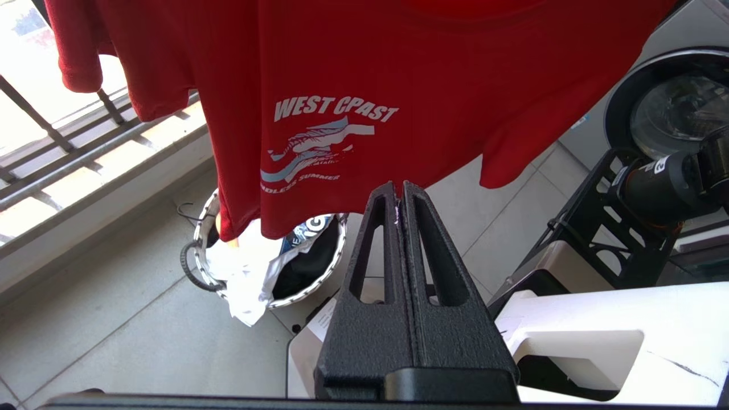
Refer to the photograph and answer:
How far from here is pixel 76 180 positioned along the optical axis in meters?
0.956

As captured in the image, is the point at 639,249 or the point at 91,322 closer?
the point at 639,249

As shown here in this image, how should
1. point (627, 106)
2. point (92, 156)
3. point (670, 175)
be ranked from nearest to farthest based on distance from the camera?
point (670, 175) → point (92, 156) → point (627, 106)

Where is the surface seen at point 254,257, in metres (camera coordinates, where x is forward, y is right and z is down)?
(0.885, -0.266, 0.112)

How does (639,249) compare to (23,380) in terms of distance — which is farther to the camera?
(23,380)

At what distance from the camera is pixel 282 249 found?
899mm

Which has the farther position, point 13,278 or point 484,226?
point 484,226

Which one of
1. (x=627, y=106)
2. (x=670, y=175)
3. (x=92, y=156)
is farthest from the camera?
(x=627, y=106)

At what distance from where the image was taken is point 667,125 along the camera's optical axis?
1.351 meters

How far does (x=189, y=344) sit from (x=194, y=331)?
3.8cm

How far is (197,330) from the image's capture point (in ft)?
3.818

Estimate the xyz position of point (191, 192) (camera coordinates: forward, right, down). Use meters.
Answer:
(1.284, -0.605, -0.061)

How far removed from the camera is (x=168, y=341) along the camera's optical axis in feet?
3.711

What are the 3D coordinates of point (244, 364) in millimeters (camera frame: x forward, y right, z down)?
(1173, -387, 493)

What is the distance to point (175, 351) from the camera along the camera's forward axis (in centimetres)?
112.8

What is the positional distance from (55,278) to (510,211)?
1599 mm

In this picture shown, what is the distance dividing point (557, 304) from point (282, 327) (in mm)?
1046

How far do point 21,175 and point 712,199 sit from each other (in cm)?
130.3

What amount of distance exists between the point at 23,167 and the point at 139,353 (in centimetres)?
59.5

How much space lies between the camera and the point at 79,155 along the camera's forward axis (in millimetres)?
939

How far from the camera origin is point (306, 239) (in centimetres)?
92.3

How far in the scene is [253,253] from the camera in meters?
0.898

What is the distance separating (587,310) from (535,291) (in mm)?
134
